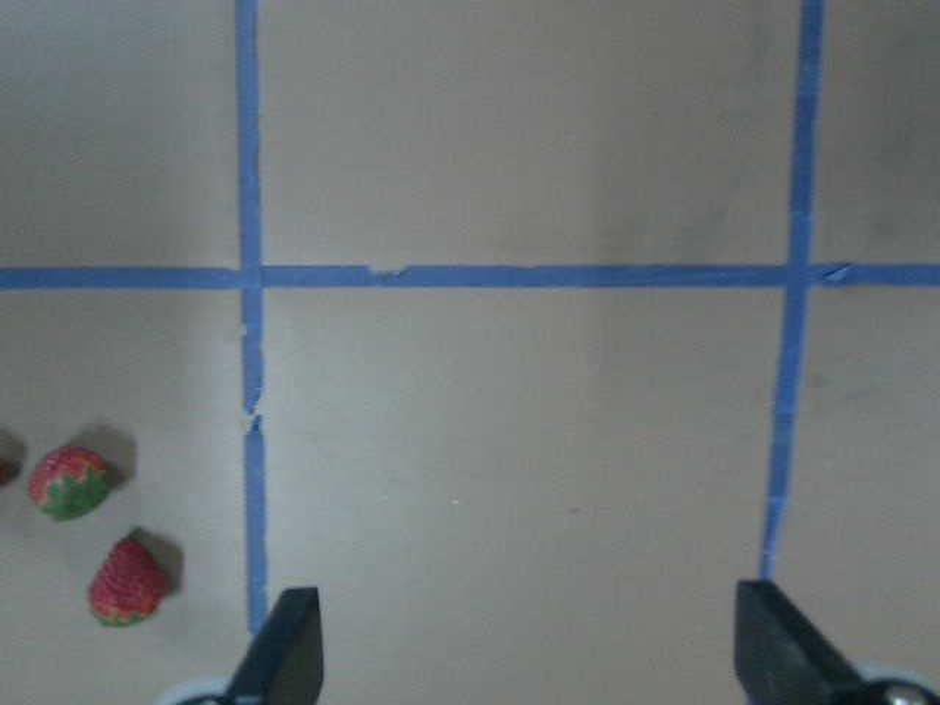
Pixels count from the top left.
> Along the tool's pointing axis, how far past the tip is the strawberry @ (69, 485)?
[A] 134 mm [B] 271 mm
[A]
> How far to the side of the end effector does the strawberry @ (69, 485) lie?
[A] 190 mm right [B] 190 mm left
[B]
